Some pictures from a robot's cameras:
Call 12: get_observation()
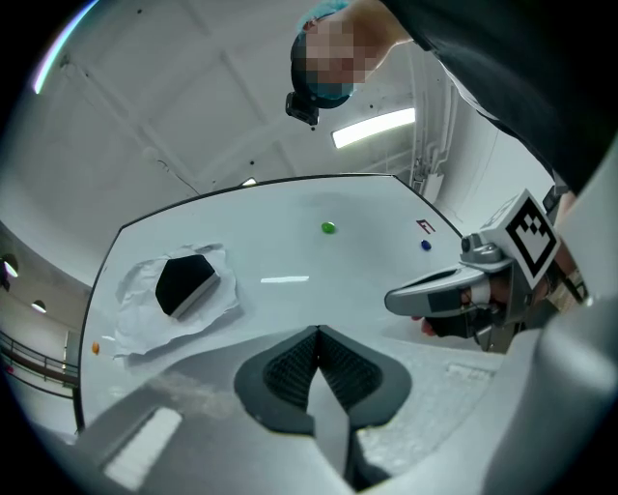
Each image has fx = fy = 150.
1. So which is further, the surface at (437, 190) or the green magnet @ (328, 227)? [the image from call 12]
the surface at (437, 190)
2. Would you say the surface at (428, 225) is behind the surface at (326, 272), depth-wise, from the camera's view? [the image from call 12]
yep
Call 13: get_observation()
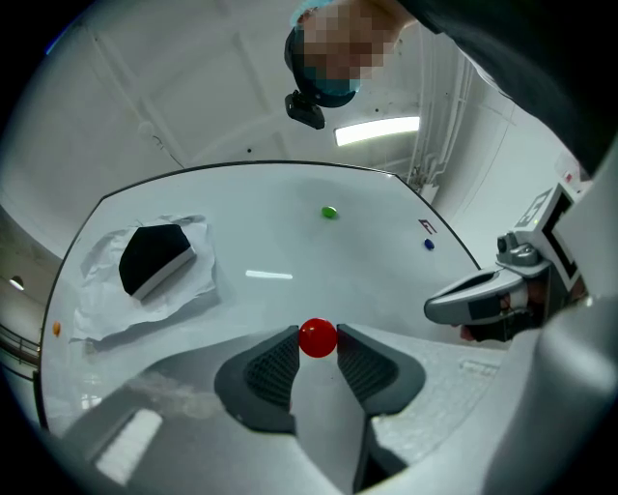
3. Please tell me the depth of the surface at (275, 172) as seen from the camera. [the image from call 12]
220 centimetres
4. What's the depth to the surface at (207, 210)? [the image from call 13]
24 centimetres
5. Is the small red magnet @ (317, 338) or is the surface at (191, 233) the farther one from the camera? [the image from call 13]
the surface at (191, 233)
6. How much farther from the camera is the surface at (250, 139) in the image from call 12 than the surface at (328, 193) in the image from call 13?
138 centimetres
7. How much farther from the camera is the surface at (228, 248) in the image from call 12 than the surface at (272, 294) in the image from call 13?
11 centimetres
